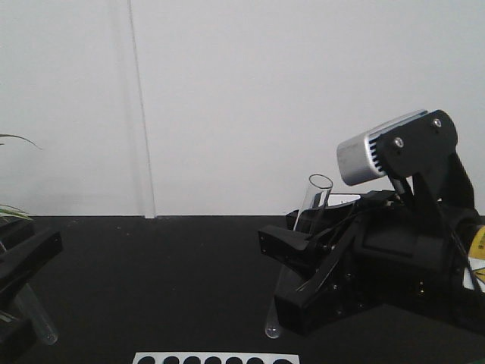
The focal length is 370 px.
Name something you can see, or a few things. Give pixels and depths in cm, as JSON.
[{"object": "green plant leaves", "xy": [6, 211], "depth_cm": 56.0}]
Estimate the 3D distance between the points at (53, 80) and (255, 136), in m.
0.49
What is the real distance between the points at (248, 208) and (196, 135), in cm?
24.2
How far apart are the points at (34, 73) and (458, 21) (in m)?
0.94
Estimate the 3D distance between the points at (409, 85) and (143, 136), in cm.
63.8
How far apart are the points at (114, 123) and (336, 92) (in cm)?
53.5
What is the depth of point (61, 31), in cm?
81.5
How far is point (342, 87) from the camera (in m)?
0.87
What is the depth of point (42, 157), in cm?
94.1
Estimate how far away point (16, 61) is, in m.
0.84
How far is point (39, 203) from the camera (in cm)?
100.1
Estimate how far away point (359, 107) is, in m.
0.89
